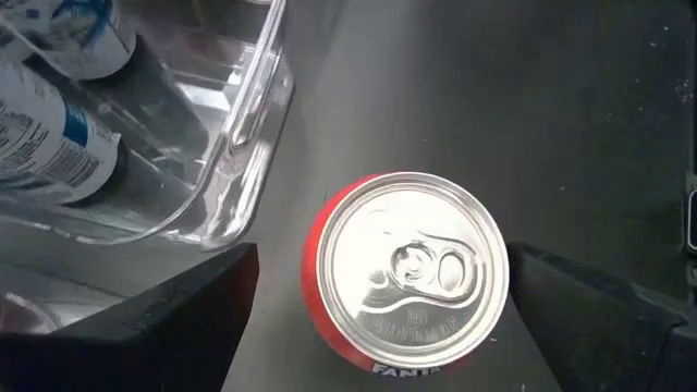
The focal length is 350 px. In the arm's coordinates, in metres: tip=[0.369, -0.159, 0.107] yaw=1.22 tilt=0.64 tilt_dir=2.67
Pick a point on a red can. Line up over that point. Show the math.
Red can: at (405, 276)
Where the gripper would land: (384, 260)
Offset right in the image ~ 0.004 m
Offset up in the image ~ -0.006 m
Image right, in the arm's axes = (cos(yaw), sin(yaw)) = (cos(1.22), sin(1.22)) = (0.344, 0.939)
Image up, in the arm's axes = (-sin(yaw), cos(yaw)) = (-0.939, 0.344)
Move = offset right * image right + offset up * image up = 0.004 * (0.344, 0.939) + (-0.006) * (-0.939, 0.344) = (0.007, 0.002) m
Goal = tip + move = (0.369, -0.159) + (0.007, 0.002) = (0.376, -0.157) m
Distance to move = sqrt(0.007**2 + 0.002**2) = 0.007 m
Lined up to begin with (within 0.02 m)? 0.007 < 0.02, so yes
